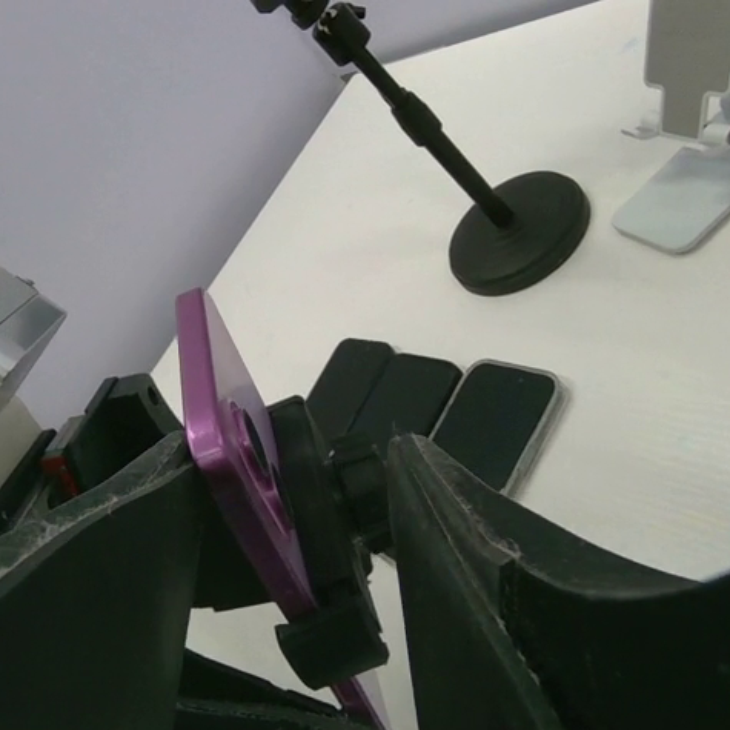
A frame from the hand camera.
> If the image were mistakenly rotated a full 360 degrees, which side of centre would the phone stand seen at <700, 65> land on, right or left?
right
> Does the phone stand seen at <700, 65> appear somewhere other than right of the photo's centre?
no
